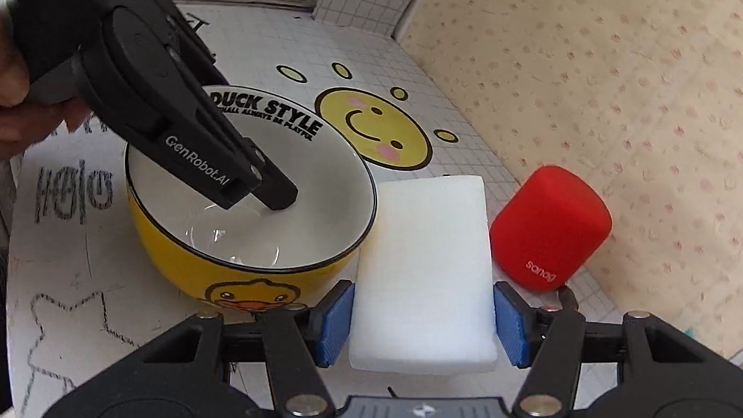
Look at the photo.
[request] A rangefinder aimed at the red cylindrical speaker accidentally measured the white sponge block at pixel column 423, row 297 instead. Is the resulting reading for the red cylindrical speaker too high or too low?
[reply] too low
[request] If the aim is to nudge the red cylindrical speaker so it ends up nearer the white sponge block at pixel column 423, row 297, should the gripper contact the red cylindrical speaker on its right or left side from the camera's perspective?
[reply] right
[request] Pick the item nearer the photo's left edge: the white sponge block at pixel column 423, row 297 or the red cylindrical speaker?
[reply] the white sponge block
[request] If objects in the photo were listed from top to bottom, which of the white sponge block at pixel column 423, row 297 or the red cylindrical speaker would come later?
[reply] the white sponge block
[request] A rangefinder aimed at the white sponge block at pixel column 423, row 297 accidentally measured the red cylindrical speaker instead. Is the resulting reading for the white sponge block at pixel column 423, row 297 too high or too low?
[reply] too high
